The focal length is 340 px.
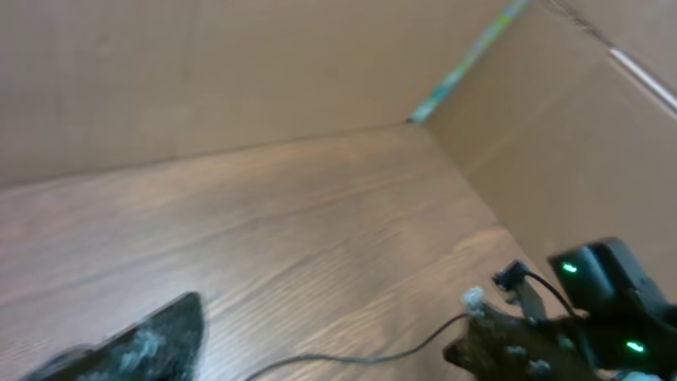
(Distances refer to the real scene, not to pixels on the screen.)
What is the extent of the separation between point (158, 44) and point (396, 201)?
0.558 metres

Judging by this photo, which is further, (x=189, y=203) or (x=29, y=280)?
(x=189, y=203)

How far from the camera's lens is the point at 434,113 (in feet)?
3.397

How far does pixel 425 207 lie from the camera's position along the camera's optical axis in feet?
2.750

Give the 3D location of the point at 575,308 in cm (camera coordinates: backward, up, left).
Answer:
(-36.1, -12.4, -25.0)

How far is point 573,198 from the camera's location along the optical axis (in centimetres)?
80.9

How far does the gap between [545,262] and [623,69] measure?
1.563 ft

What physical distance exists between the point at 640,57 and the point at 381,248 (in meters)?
0.640

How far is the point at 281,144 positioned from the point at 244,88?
0.197 m

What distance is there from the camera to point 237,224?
583 millimetres

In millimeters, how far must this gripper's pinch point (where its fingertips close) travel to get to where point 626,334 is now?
366

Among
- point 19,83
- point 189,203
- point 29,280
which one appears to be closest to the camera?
point 19,83

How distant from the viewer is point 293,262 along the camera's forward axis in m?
0.590

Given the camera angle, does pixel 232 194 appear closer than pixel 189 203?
No

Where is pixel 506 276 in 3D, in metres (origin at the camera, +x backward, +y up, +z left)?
(-0.437, -0.109, -0.213)

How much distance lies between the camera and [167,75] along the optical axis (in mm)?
466

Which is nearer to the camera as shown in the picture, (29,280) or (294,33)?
(29,280)

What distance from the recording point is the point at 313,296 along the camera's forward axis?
1.871ft

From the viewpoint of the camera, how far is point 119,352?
6.1 centimetres

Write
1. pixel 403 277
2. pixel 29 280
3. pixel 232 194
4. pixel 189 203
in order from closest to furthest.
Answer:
1. pixel 29 280
2. pixel 189 203
3. pixel 232 194
4. pixel 403 277

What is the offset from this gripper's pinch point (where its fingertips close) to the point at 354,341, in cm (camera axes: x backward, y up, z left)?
(-46.2, -21.0, -2.6)

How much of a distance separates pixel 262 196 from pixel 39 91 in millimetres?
344

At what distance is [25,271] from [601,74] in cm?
105.2

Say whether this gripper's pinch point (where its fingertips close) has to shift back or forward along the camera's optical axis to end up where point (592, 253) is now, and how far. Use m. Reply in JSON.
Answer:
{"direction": "forward", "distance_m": 0.247}

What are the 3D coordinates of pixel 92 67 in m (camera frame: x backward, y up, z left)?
(-0.402, 0.147, 0.292)

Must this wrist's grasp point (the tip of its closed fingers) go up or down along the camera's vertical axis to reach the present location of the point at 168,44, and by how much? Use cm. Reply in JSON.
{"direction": "up", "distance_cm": 21.8}

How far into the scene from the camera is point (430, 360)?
1.966 feet
